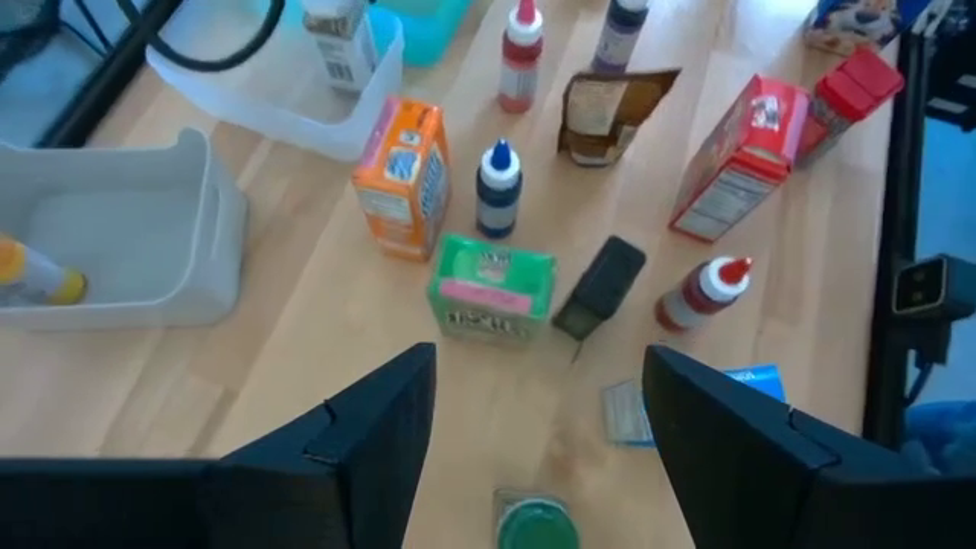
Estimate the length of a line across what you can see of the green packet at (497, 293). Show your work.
Actual span ≈ 6.9 cm
Edge pixels: (432, 280), (549, 305)
Apparent span = √((549 − 432)² + (305 − 280)²) = 120 px
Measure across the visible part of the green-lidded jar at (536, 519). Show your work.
Actual span ≈ 3.9 cm
Edge pixels: (497, 519), (571, 519)
Apparent span = 571 − 497 = 74 px
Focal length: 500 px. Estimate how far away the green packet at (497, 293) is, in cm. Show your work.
Depth = focal length × actual span ÷ apparent span = 500 × 6.9 ÷ 120 = 28.8 cm
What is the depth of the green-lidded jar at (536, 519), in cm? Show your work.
Depth = focal length × actual span ÷ apparent span = 500 × 3.9 ÷ 74 = 26.4 cm
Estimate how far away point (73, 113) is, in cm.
43.7
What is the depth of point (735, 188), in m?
0.354
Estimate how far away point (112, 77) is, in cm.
45.4
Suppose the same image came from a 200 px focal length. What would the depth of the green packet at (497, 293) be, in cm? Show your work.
Depth = focal length × actual span ÷ apparent span = 200 × 6.9 ÷ 120 = 11.5 cm
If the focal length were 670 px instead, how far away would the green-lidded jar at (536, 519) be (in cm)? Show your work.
Depth = focal length × actual span ÷ apparent span = 670 × 3.9 ÷ 74 = 35.3 cm
